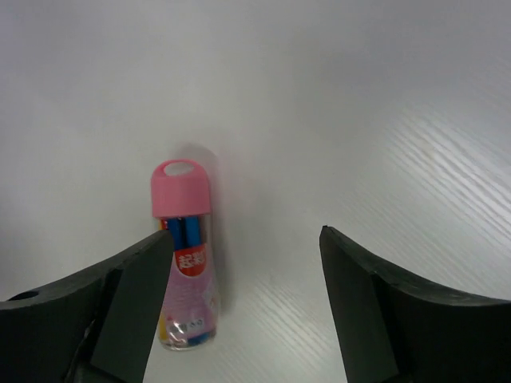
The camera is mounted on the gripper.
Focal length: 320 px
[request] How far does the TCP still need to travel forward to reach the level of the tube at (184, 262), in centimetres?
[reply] 2.0 centimetres
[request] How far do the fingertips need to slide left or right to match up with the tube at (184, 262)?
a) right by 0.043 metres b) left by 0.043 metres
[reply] b) left by 0.043 metres
